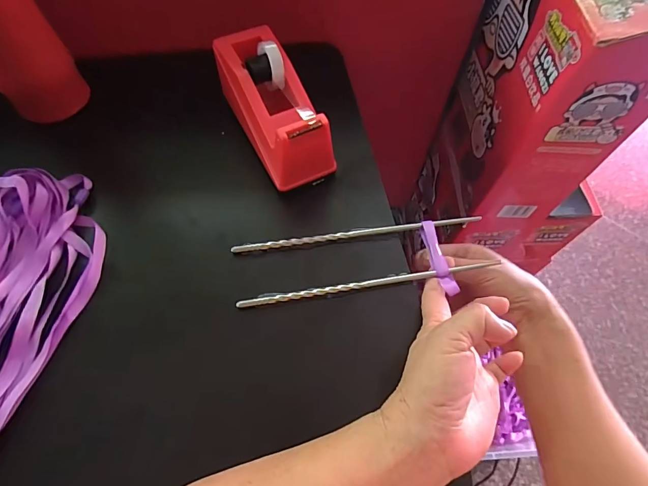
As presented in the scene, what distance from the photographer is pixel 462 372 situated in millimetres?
231

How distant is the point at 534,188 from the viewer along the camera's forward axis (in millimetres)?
472

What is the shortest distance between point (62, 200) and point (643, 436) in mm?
1359

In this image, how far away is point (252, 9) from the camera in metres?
0.658

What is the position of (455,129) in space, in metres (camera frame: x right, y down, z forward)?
(0.202, -0.174, 0.592)

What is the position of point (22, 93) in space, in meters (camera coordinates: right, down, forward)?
(-0.283, -0.140, 0.362)

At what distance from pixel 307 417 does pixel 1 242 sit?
0.290 metres

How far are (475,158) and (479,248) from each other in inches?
7.59

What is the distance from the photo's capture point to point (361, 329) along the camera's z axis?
322mm

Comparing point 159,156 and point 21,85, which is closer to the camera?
point 21,85

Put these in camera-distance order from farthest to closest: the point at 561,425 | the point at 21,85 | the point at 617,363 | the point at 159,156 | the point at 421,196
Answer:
the point at 617,363 → the point at 421,196 → the point at 159,156 → the point at 21,85 → the point at 561,425

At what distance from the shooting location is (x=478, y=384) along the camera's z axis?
0.265 m

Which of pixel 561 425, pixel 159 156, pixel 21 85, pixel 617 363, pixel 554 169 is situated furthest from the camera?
pixel 617 363

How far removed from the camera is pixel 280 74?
0.345m

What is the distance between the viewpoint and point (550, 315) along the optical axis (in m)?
0.327

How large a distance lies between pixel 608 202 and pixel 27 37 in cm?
163.3

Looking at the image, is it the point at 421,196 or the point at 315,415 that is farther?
the point at 421,196

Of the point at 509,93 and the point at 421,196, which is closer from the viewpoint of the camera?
the point at 509,93

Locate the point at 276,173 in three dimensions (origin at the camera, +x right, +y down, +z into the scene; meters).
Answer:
(-0.042, -0.062, 0.344)

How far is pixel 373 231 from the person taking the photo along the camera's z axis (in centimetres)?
34.2

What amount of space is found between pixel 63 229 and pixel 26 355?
0.345ft

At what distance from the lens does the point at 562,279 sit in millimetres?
1212

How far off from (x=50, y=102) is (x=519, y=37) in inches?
19.38
